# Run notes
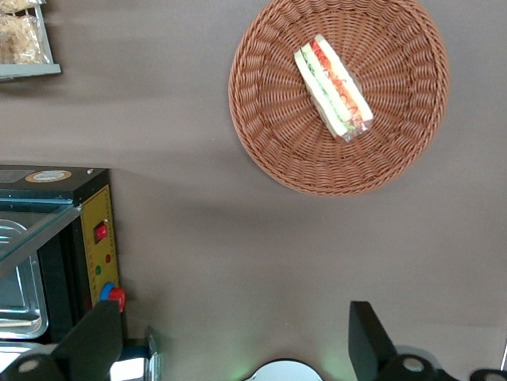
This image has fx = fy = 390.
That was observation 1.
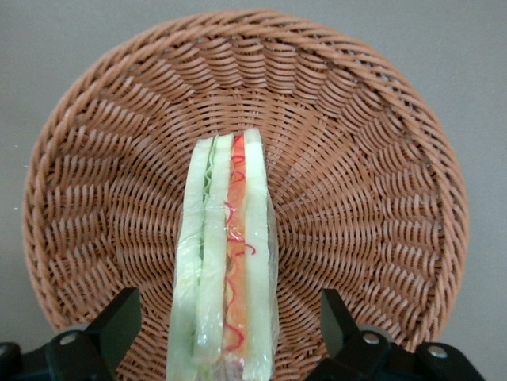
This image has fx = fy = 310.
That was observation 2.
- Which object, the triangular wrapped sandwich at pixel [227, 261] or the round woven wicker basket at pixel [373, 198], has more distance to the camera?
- the round woven wicker basket
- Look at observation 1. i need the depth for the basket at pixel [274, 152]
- approx. 22.6 inches
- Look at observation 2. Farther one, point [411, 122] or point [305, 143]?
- point [305, 143]
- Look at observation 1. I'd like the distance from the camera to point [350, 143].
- approx. 22.8 inches
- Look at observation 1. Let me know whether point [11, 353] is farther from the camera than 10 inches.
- yes
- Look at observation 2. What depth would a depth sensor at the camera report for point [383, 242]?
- approx. 9.3 inches
